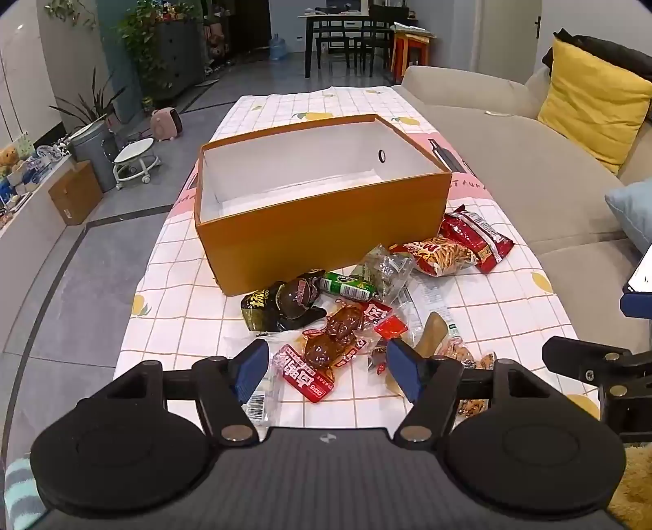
Give me the range from the camera to the floor near [102, 244]. Use mm. Digits only. 1052
camera to the open orange box near [321, 228] distance pls
Use mm. Digits only. 323
From the camera, how far is point [391, 268]? Use mm. Digits only. 319
Could you estimate how far the black packet near [273, 307] is from the camera? Use mm. Digits only. 322
